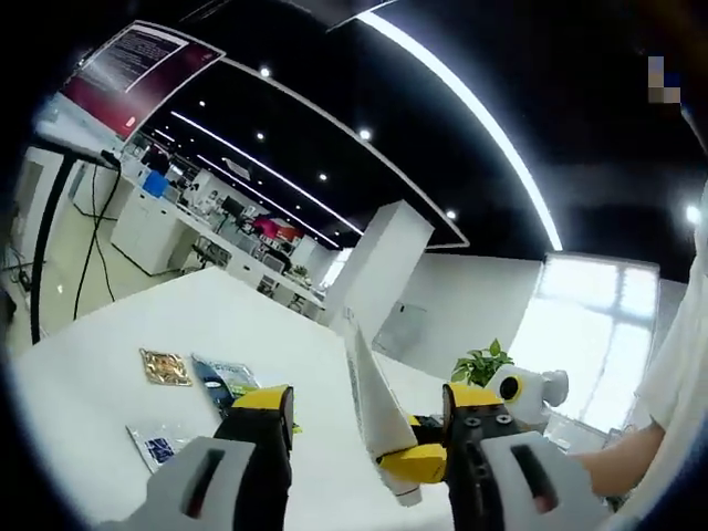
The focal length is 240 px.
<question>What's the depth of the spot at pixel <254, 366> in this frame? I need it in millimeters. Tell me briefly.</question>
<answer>In this image, the depth of the spot at pixel <254, 366> is roughly 355 mm.</answer>
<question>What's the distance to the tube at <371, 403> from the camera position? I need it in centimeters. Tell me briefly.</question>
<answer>The distance between the lens and the tube at <371, 403> is 12.7 cm.</answer>
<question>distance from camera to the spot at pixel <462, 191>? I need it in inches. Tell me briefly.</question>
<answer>Measured from the camera, the spot at pixel <462, 191> is 100.1 in away.</answer>
